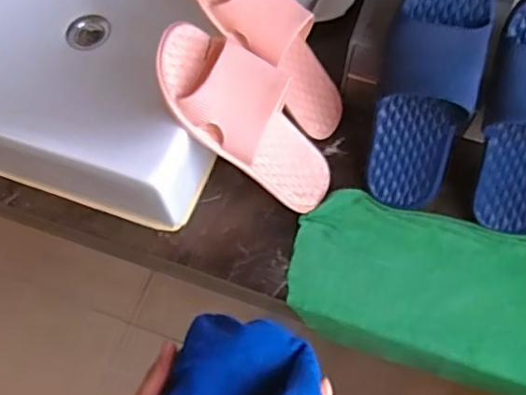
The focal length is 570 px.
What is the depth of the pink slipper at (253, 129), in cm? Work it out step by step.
Edge pixels: (157, 46), (330, 175)
Physical span across the view ≈ 23.8 cm
Span in the image = √((330 - 157)² + (175 - 46)²) = 216 px
Depth = focal length · physical span / span in the image = 570 · 23.8 / 216 = 62.8 cm
